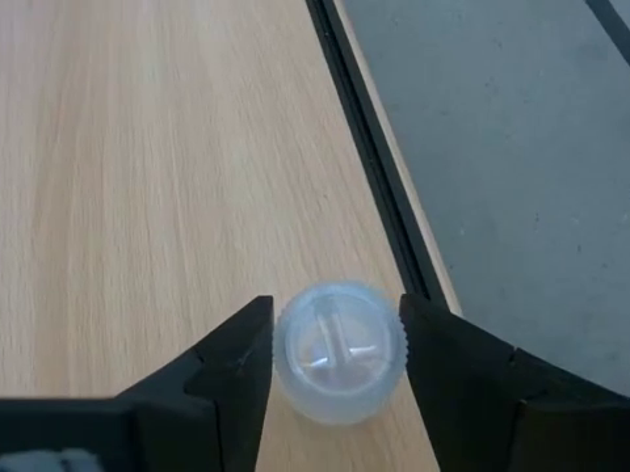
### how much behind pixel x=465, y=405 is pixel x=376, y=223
0.101 m.

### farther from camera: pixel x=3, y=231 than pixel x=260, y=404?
Yes.

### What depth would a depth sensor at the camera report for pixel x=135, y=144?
0.187 m.

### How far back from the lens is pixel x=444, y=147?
1.108 m.

